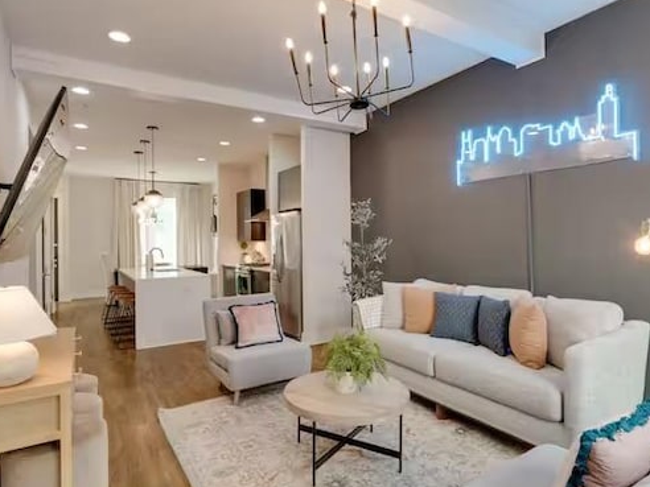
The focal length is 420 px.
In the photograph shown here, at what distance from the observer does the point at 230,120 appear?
5.39m

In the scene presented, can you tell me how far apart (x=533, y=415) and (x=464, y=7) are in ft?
9.00

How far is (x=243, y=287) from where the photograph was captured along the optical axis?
7.48m

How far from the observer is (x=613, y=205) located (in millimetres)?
3058

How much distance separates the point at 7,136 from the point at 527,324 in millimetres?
4231

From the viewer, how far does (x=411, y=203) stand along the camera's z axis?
4976 mm

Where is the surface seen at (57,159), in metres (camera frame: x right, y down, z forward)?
(-1.41, -0.45, 2.28)

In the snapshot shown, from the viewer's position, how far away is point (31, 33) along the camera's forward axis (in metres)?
3.43

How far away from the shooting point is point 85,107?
4.91 m

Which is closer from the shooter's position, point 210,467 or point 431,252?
point 210,467

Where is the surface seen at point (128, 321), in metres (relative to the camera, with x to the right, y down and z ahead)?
(-3.10, 1.23, 6.86)

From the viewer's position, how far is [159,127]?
5.80 meters

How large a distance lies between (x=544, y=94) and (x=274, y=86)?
8.81ft

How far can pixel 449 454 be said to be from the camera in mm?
2647

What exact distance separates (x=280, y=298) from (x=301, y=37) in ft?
11.4

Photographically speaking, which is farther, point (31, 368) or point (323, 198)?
point (323, 198)

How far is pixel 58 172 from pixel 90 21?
1.58 metres

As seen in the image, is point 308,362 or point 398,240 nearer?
point 308,362

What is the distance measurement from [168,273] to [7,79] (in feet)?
10.8

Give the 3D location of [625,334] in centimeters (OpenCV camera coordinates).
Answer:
(185, 56, 254)

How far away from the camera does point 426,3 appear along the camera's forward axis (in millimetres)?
2705

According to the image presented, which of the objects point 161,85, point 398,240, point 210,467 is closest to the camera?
point 210,467

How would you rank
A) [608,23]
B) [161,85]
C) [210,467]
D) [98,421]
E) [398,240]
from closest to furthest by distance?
[98,421], [210,467], [608,23], [161,85], [398,240]
